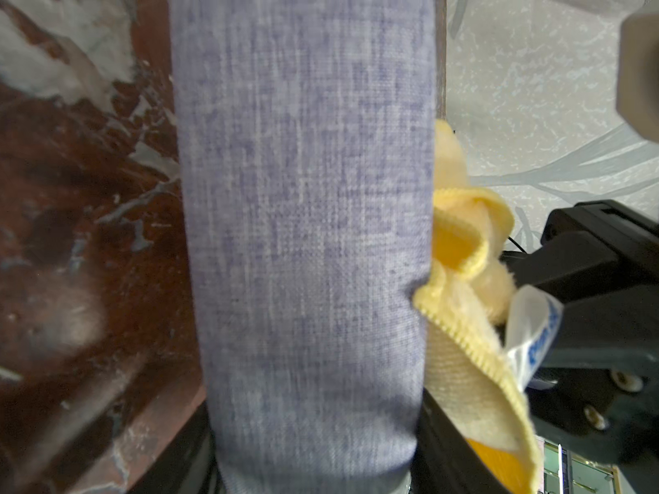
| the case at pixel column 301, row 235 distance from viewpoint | 0.059 meters |
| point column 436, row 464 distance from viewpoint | 0.073 meters |
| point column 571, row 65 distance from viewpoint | 0.420 meters |
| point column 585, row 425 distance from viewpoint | 0.102 meters |
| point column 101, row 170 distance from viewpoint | 0.075 meters |
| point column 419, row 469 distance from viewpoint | 0.078 meters |
